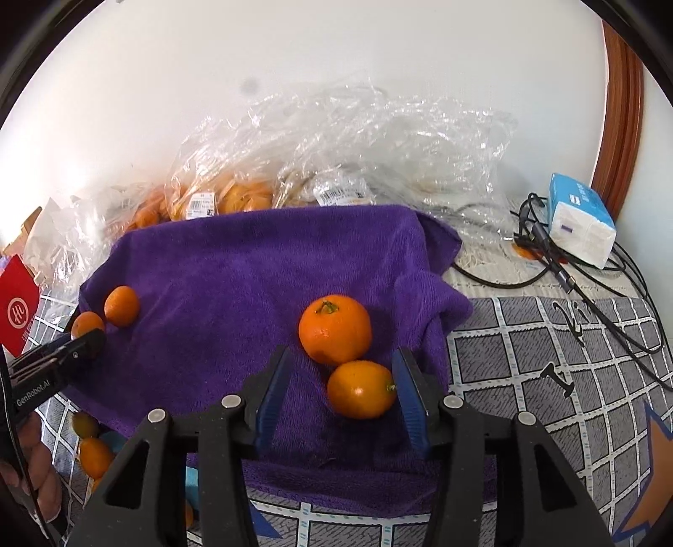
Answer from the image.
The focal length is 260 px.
How much further from the lens than point (367, 276) is point (284, 132)? A rough figure will do. 0.07 meters
How much further from the lens than point (481, 116) is point (398, 165)? A rough figure will do. 0.08 meters
How much further from the lens than point (356, 360) is point (500, 296)? A rough figure will do. 0.04 meters
For this image, determine the depth of point (422, 258). A rough figure will do. 0.17 meters
Point (367, 276) from point (284, 132), distance? A rough figure will do. 0.22 meters
Please compute the straight-line distance between point (356, 360) and point (500, 296). A rough figure will do. 0.13 meters
